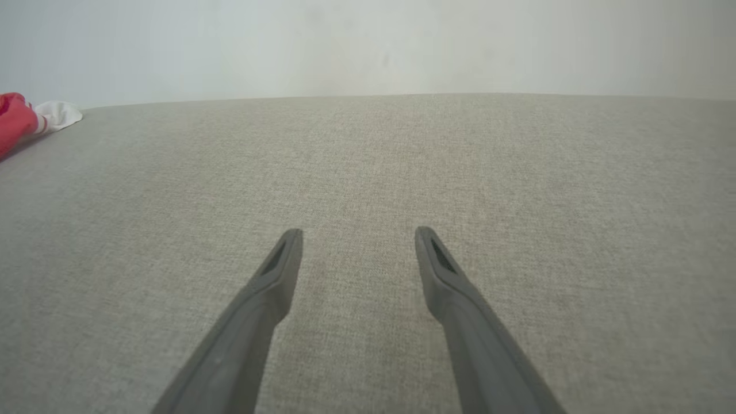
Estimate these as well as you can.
the pale wall at (368, 40) range from camera = 43.5 cm
direct distance the spot at pixel (231, 106)–the pale wall at (368, 40) = 25.2 cm
nearest pick (the spot at pixel (243, 206), the spot at pixel (505, 359)) = The spot at pixel (505, 359)
the spot at pixel (624, 101) to the spot at pixel (458, 324) depth separation = 18.5 cm
